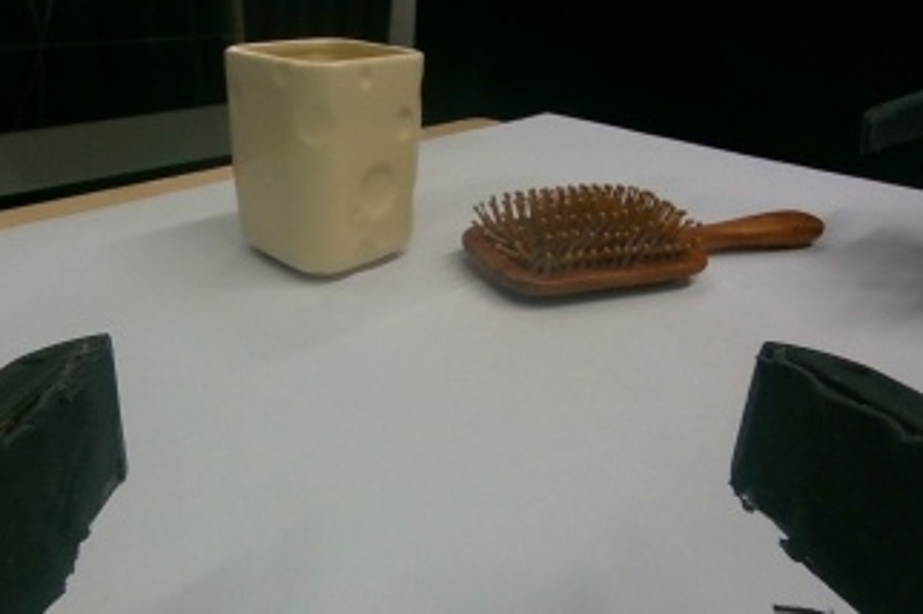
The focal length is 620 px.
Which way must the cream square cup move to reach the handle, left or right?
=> right
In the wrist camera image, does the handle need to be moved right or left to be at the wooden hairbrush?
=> left
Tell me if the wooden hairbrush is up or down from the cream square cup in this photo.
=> down
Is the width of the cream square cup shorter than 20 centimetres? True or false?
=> true
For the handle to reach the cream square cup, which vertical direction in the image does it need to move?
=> up
